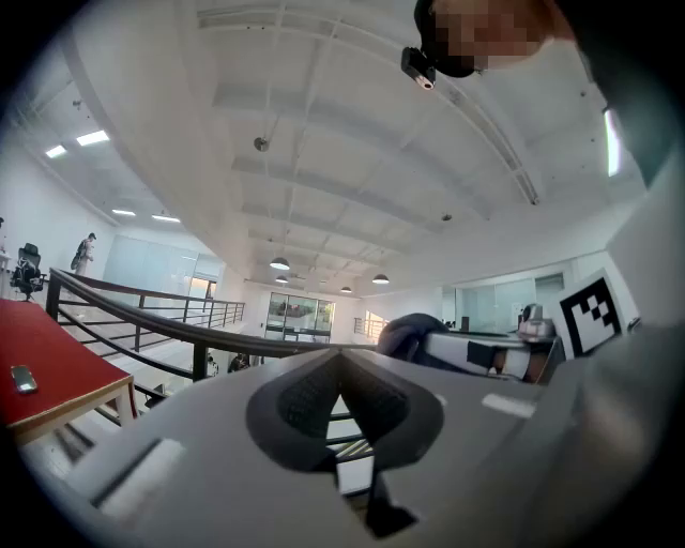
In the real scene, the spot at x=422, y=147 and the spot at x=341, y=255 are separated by 3.89 m, point to point.
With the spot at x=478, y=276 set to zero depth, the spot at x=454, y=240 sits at 0.57 m.
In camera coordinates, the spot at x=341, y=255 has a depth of 5.30 m.
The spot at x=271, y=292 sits 6.51 m from the camera.
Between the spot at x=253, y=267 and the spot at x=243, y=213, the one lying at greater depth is the spot at x=253, y=267.
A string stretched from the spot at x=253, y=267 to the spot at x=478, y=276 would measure 7.41 m.
